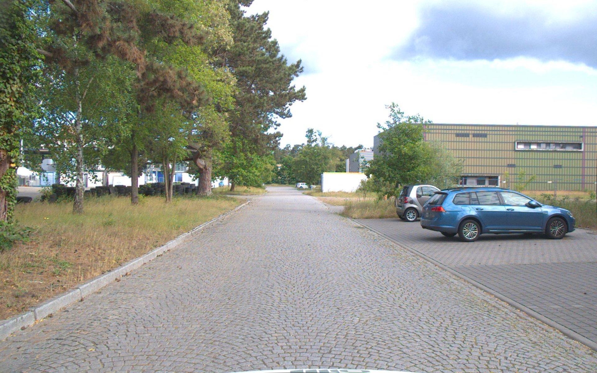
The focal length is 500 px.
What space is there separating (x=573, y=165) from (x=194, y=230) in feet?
256

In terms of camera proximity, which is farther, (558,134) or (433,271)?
(558,134)

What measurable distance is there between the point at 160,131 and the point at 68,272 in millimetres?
19398

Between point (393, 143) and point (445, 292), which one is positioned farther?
point (393, 143)

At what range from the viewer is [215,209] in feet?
80.4

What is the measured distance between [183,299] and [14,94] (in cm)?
480

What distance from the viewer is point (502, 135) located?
78.3 m

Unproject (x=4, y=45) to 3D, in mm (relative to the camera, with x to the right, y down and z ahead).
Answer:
(-5026, -2202, 8432)

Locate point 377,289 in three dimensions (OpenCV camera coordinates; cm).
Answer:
(110, 150, 746)

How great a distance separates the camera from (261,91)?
2989 cm

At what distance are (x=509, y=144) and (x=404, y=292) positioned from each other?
77.8 metres

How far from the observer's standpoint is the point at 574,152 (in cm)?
7882

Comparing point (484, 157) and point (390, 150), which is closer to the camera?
point (390, 150)

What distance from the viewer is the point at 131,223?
522 inches

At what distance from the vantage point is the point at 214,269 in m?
8.95

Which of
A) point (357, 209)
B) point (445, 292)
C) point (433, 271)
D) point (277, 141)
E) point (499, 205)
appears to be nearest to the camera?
point (445, 292)

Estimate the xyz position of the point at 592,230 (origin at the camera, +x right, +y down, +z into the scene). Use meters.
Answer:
(9.50, 1.46, 16.47)

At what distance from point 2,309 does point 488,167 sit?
261ft

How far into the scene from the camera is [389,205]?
2525 centimetres

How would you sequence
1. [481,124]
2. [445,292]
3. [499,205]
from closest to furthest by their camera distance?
[445,292] < [499,205] < [481,124]

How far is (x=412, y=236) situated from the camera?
51.9ft

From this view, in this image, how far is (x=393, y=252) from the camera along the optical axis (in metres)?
11.8

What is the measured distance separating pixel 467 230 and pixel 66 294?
1112cm
